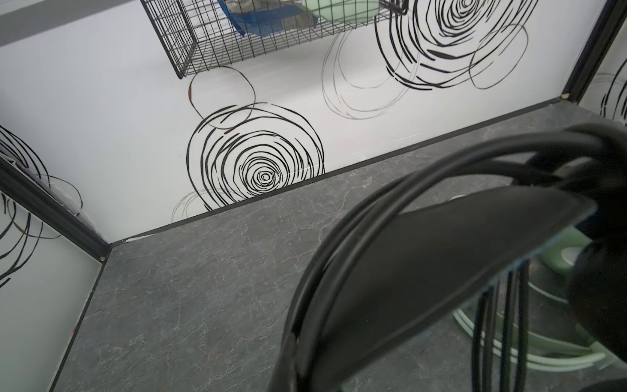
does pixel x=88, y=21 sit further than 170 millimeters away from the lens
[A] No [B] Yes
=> [B]
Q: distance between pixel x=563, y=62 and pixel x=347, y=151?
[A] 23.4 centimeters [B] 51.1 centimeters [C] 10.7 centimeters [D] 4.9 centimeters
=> [B]
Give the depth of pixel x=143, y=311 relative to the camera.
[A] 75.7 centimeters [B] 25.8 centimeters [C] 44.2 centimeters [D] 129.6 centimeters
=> [C]
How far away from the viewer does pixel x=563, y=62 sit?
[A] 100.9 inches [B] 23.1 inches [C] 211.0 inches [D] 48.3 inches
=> [B]
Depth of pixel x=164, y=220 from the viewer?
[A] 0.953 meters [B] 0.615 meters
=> [B]
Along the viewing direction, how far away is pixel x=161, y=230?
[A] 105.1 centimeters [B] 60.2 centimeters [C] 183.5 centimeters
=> [B]
